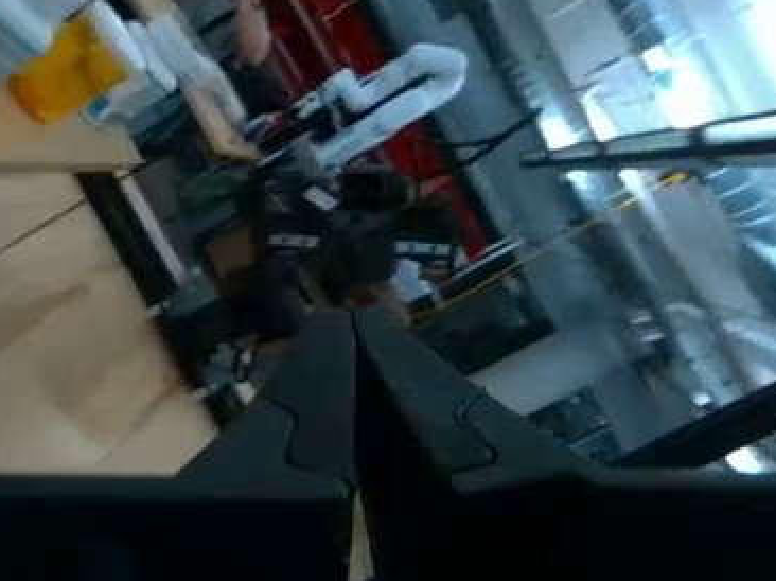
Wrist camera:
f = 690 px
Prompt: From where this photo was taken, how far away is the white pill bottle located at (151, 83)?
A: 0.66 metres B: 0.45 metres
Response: B

